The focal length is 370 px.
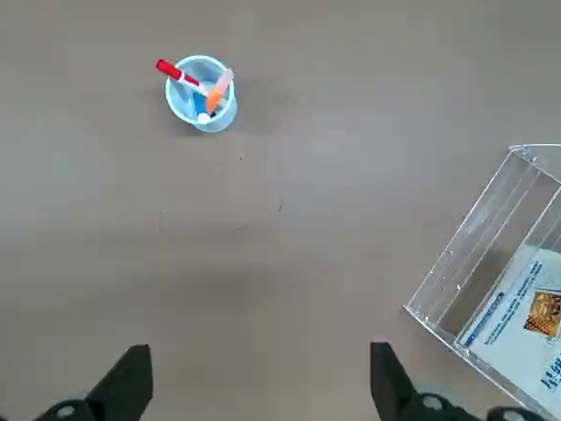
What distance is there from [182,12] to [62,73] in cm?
21.1

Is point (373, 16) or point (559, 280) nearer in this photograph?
point (559, 280)

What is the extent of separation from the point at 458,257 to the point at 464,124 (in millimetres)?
215

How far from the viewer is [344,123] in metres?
0.593

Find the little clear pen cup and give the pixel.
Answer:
(202,92)

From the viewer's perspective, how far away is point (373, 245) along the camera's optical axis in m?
0.605

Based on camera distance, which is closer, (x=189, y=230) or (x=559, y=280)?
(x=559, y=280)

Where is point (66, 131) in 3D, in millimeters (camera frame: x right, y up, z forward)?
(-340, 126, 594)

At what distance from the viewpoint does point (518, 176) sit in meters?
0.597

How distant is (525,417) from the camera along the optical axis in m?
0.086

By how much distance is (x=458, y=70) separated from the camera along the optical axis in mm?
588

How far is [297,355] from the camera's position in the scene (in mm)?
617

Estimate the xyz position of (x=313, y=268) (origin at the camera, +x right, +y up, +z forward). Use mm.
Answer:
(54, -95, 608)

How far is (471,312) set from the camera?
0.610m

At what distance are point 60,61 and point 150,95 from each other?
14.9cm

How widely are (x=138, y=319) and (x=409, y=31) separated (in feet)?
2.094

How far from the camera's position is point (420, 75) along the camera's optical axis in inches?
23.17
